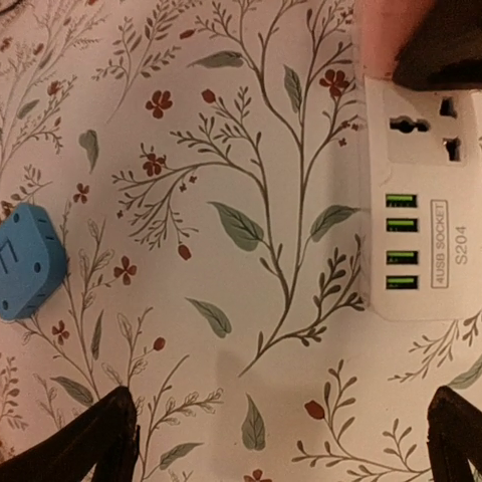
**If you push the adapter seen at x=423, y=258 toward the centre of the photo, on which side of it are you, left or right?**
right

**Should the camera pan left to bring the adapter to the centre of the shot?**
no

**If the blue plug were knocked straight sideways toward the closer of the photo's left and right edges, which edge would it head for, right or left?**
left

